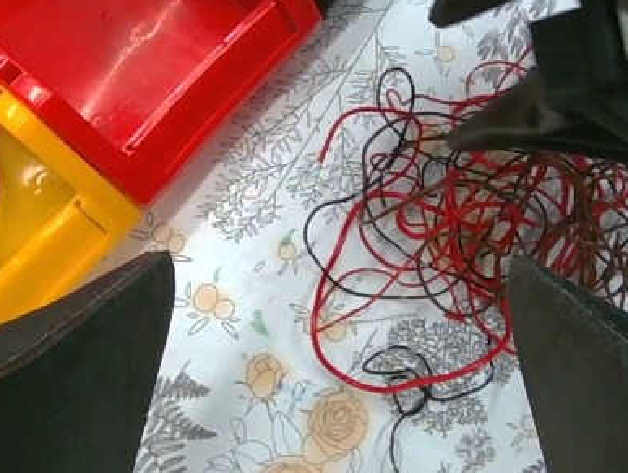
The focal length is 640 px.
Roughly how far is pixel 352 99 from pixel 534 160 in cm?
9.6

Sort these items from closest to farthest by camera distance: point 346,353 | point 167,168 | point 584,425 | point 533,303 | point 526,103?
point 584,425
point 533,303
point 526,103
point 167,168
point 346,353

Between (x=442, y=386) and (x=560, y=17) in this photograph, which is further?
(x=442, y=386)

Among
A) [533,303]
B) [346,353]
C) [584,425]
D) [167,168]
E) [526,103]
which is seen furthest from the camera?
[346,353]

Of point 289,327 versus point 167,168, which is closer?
point 167,168

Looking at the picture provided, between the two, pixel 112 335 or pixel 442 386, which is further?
pixel 442 386

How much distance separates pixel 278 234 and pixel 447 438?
122 mm

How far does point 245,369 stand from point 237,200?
7.8cm

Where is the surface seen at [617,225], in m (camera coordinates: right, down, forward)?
(0.155, -0.006, 0.316)

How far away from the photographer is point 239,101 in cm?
28.3

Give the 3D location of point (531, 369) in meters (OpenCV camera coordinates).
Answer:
(0.045, 0.028, 0.132)

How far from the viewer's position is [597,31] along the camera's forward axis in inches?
5.07

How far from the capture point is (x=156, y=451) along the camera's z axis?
28.8cm

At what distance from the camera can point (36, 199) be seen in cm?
29.6

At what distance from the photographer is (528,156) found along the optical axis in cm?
31.4

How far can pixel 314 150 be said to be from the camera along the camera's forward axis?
1.027 feet

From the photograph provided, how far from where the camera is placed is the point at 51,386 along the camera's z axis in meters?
0.093

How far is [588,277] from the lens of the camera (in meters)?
0.311

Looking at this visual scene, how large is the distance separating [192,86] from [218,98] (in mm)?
13

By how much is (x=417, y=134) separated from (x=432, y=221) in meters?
0.045

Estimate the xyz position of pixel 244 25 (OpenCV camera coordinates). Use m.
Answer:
(-0.030, -0.092, 0.273)

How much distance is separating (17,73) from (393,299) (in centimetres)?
18.5

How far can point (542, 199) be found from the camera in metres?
0.315
